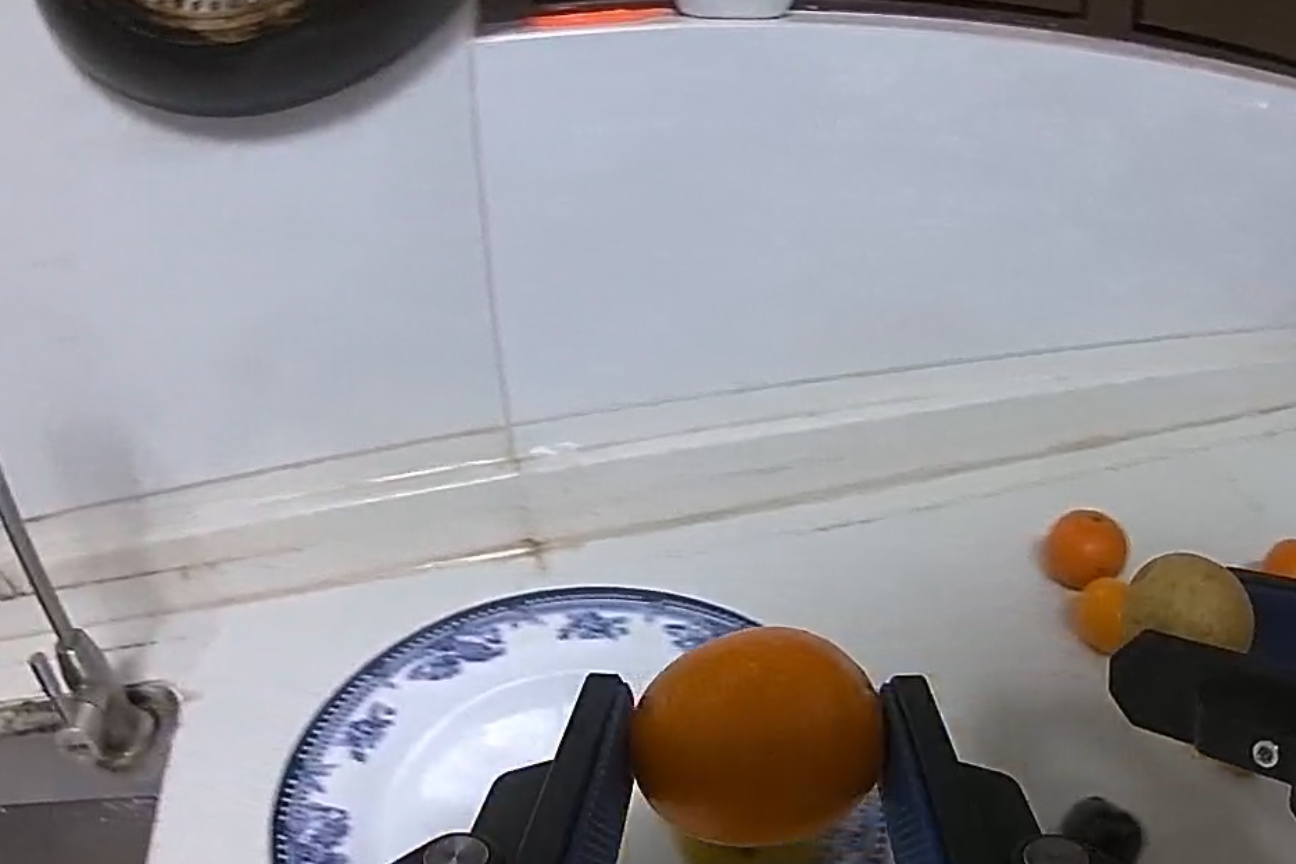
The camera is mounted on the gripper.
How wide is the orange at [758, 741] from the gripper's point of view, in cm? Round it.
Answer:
3 cm.
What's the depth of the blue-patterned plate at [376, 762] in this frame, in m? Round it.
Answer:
0.29 m.
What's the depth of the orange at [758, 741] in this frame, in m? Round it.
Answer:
0.10 m.
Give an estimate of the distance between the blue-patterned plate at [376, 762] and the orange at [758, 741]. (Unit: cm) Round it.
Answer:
25 cm.
